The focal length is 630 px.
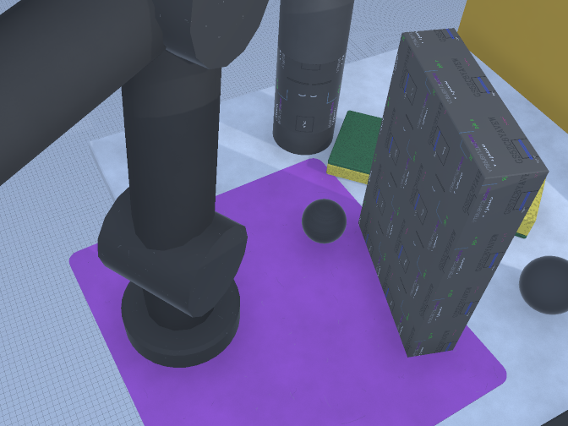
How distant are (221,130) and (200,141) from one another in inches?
17.17

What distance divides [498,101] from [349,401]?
1.092ft

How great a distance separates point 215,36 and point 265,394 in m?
0.395

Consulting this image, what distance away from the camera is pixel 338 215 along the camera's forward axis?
759mm

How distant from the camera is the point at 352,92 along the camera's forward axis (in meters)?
0.991

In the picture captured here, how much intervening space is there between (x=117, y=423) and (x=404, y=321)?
1110 mm

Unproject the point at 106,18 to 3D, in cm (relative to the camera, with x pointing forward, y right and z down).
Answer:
(36.7, -10.4, -11.4)

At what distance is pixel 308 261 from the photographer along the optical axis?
773 mm

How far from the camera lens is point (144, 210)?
0.533 metres

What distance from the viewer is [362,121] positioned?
35.70 inches

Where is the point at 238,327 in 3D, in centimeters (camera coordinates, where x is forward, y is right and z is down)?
(70.9, -5.1, 12.9)

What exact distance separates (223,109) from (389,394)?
0.489 metres

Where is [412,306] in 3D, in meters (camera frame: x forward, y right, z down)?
(0.664, 0.133, 0.097)

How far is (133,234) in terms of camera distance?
57.2cm

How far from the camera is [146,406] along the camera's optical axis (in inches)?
25.28

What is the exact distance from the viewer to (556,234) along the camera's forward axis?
826mm

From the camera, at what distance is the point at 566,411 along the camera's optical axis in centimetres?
66.1
